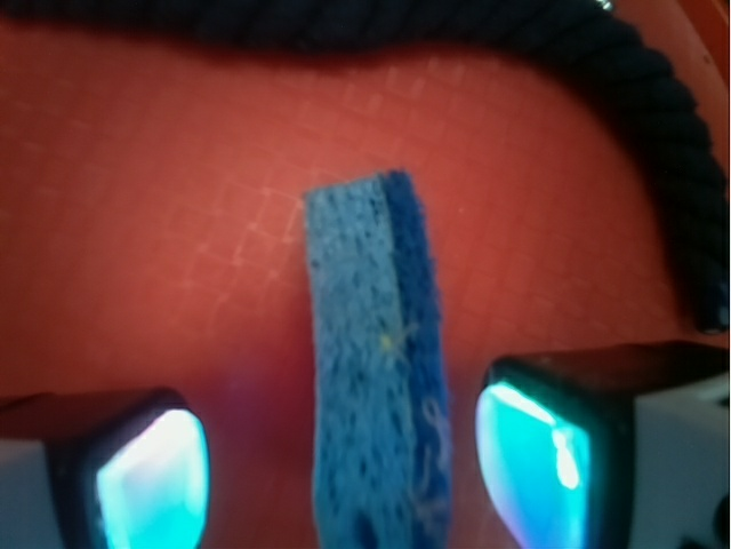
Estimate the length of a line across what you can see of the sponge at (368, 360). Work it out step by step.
Physical size ≈ 1.9 cm
Edges: (316, 362), (441, 359)
Apparent size = √((441 - 316)² + (362 - 359)²) = 125 px
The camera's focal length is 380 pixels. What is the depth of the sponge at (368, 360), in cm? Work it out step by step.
Depth = focal length · physical size / apparent size = 380 · 1.9 / 125 = 5.8 cm
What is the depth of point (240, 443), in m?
0.077
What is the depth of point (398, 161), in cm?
8.5
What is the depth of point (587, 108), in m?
0.093
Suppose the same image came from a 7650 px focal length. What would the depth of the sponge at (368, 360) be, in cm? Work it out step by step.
Depth = focal length · physical size / apparent size = 7650 · 1.9 / 125 = 116.3 cm
